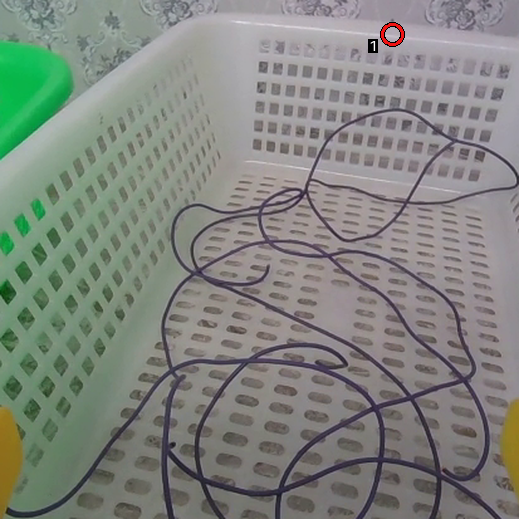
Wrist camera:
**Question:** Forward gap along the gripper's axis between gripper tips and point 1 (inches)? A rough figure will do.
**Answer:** 10

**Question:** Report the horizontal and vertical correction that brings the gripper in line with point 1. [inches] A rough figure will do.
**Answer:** right: 3 and up: 2

